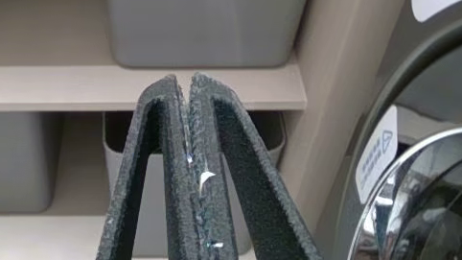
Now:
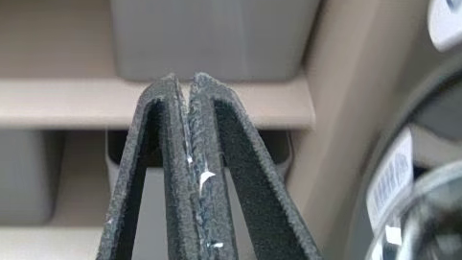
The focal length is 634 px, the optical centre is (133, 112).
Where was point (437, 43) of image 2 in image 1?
[420, 19]
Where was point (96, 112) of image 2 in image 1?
[94, 98]
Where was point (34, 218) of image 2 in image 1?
[33, 205]
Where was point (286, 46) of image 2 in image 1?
[278, 31]
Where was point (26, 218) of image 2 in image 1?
[25, 205]
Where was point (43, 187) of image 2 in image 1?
[42, 174]
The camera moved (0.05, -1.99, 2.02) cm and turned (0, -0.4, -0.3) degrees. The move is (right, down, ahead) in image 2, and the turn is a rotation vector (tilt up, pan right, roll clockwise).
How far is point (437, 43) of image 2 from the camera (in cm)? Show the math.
Same point in image 1: (420, 19)
Lens distortion: small
Corrected for the turn = (420, 19) rotated by (0, 0.4, 0.3) degrees = (426, 20)
Shift in y = 20 − 43 = -23 px
Pixels from centre = 20 − 112 = -92 px
Depth = (focal length × move down − pixels from centre × move ahead) ÷ shift = (634 × (-1.99) − (-92) × 2.02) ÷ (-23) = (-1261.66 − (-185.84)) ÷ (-23) = -1075.82 ÷ (-23) = 46.8 cm
